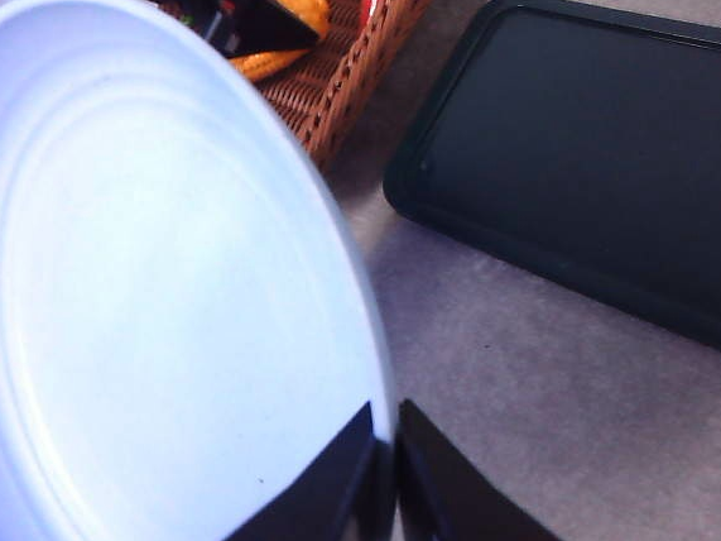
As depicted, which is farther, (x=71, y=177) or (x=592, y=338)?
(x=592, y=338)

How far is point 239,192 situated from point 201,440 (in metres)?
0.073

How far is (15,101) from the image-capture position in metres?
0.181

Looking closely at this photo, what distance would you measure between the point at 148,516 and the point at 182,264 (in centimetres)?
8.1

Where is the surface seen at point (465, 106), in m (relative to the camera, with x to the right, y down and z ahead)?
(0.066, -0.103, 0.359)

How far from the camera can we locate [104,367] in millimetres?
189

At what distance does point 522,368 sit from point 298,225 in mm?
191

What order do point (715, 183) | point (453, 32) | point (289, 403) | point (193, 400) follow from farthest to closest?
point (453, 32), point (715, 183), point (193, 400), point (289, 403)

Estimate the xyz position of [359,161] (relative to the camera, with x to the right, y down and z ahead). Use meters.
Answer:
(-0.001, -0.073, 0.383)

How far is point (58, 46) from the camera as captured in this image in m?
0.164

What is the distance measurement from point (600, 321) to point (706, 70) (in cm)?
14.9

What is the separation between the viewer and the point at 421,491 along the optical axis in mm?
85

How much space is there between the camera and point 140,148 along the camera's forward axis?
0.553ft

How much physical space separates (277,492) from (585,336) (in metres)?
0.192

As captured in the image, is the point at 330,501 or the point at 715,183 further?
the point at 715,183

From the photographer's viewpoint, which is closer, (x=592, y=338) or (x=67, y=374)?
(x=67, y=374)

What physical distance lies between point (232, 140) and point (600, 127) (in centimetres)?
24.2

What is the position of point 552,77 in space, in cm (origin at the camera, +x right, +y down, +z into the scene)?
(11.5, -11.5, 33.9)

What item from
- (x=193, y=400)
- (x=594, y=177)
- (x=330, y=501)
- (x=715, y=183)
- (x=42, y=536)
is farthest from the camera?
(x=594, y=177)

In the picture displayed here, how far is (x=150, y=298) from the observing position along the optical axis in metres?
0.176

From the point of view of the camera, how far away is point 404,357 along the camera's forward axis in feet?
1.055

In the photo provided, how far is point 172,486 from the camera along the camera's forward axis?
6.90 inches

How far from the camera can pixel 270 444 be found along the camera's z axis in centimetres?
15.3
